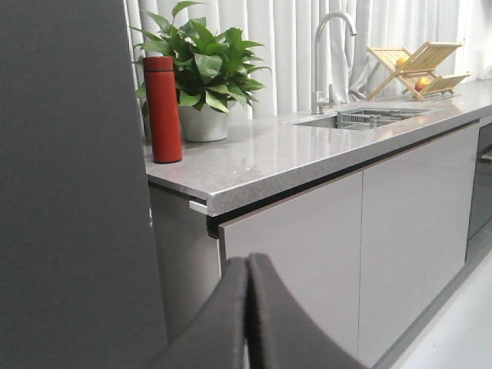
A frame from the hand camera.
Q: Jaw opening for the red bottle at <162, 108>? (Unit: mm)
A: 66 millimetres
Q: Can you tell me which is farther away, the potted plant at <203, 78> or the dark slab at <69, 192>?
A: The potted plant
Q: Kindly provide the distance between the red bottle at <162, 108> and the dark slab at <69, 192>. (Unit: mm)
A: 446 millimetres
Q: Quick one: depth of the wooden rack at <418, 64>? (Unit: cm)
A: 217.8 centimetres
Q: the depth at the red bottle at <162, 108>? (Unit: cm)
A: 85.6 centimetres
